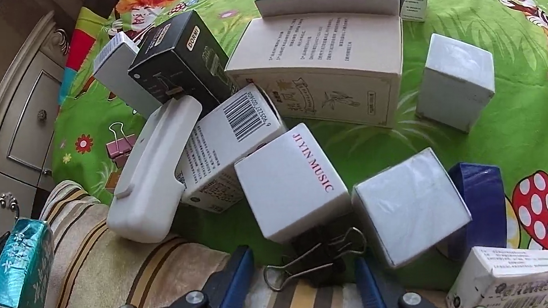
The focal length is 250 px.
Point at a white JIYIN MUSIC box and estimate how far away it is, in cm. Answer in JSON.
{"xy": [288, 186], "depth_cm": 10.6}
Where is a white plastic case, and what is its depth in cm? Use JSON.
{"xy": [152, 178], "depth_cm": 10.1}
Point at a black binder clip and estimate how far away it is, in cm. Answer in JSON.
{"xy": [321, 254], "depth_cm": 12.0}
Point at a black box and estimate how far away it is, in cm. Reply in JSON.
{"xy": [181, 58], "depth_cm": 10.1}
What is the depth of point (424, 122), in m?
0.142
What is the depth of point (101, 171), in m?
0.204
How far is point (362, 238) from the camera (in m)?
0.126
